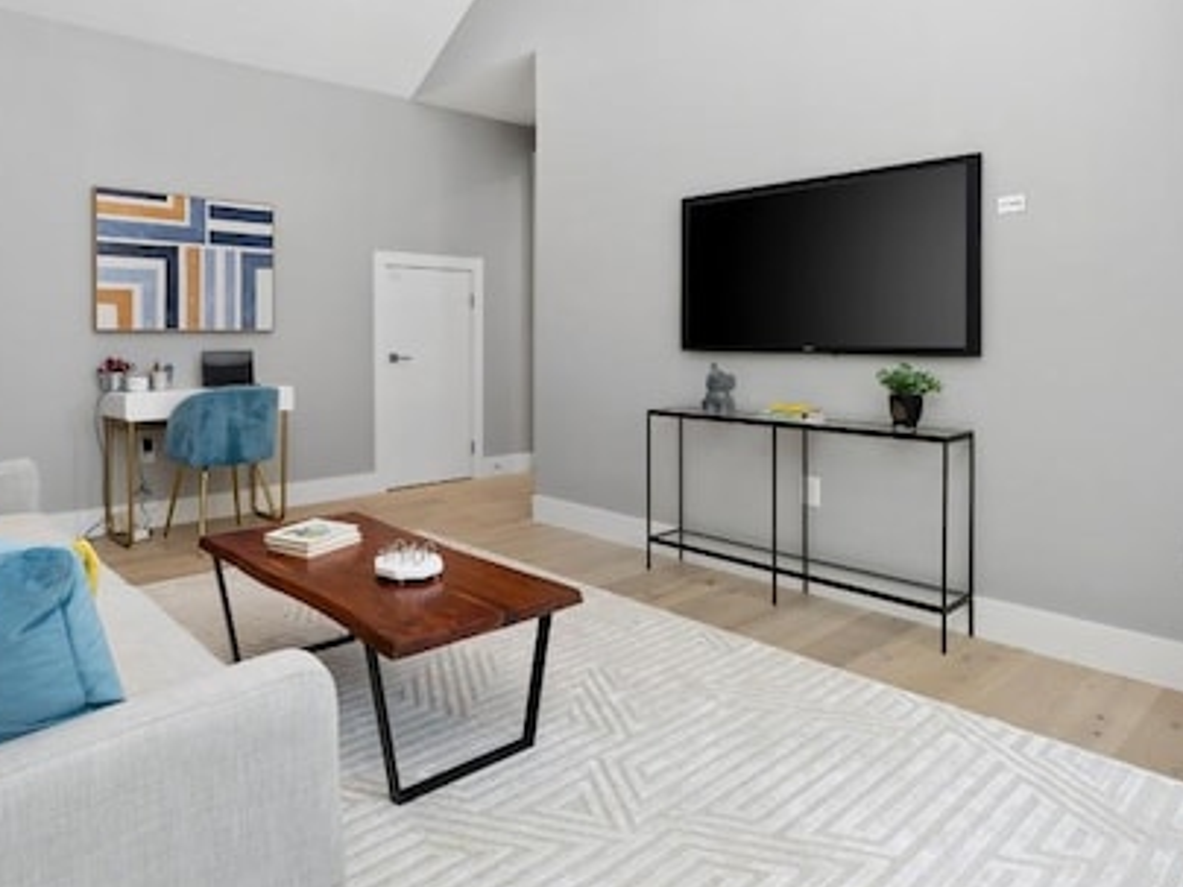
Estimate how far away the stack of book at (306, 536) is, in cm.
254.1
